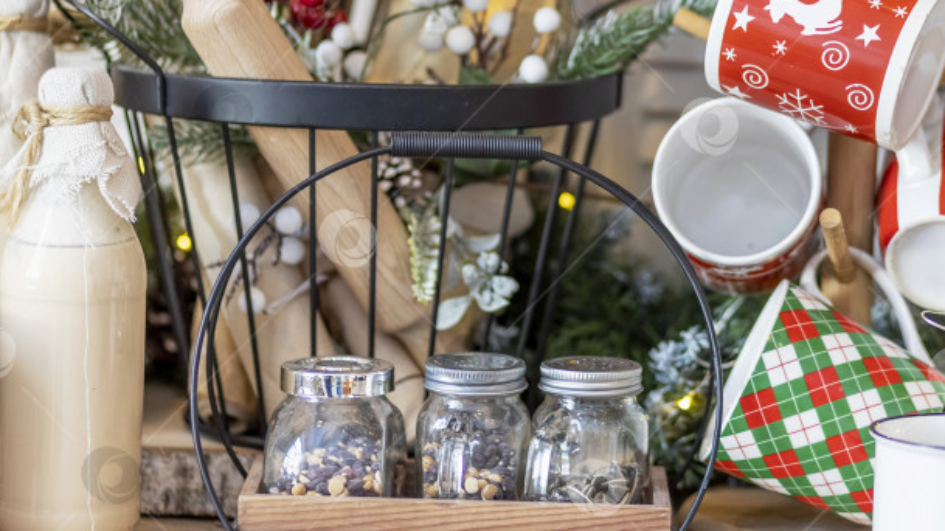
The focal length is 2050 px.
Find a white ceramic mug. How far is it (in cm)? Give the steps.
Pixel: (739, 194)
Endpoints: (708, 101), (770, 289)
Apparent span = sqrt((770 - 708)^2 + (289 - 101)^2) = 198 px
Physical span: about 9.9 cm
Depth = focal length * physical span / apparent span = 2050 * 9.9 / 198 = 102.5 cm
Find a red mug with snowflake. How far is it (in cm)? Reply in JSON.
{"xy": [834, 28], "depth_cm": 92.6}
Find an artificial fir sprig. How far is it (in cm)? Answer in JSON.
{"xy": [654, 17], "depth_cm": 105.4}
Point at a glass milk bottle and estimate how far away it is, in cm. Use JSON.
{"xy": [70, 329], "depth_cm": 94.6}
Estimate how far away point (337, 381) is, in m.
0.914
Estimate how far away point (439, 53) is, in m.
1.096
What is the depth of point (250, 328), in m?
1.030
